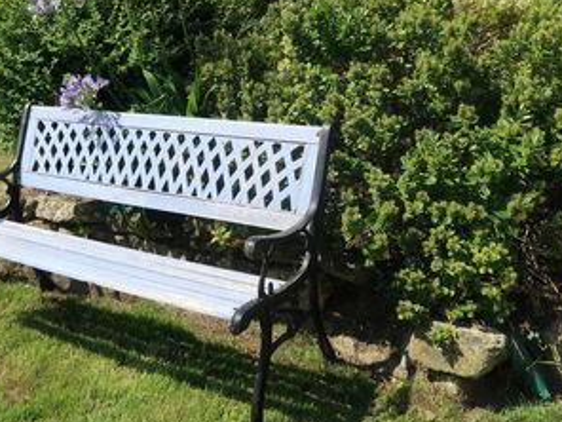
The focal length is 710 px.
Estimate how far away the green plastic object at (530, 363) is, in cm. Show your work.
Endpoints: (509, 334), (548, 400)
Real size ~ 29.2 cm
Size in pixels = sqrt((548 - 509)**2 + (400 - 334)**2) = 77 px
Distance from the camera = focal length * real size / size in pixels = 710 * 29.2 / 77 = 269.2 cm
